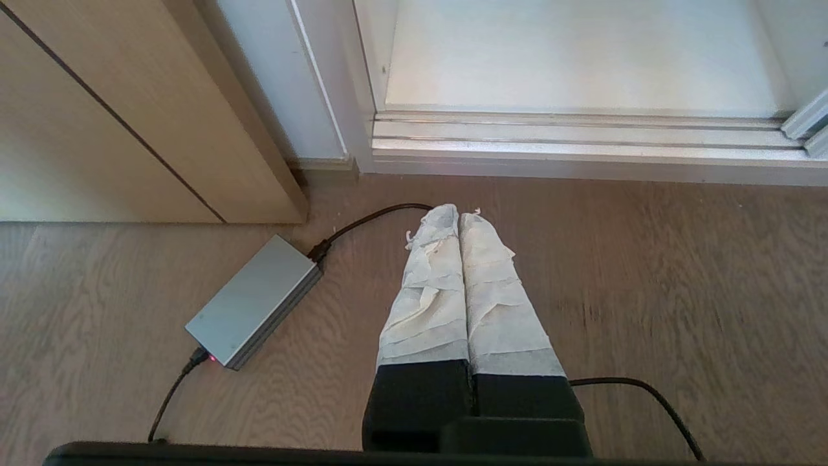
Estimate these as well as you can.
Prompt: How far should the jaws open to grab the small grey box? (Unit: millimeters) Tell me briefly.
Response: I'd estimate 109 mm.

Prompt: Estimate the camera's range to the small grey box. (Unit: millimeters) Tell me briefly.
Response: Estimated at 673 mm.

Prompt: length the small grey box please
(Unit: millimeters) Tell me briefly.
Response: Somewhere around 208 mm.

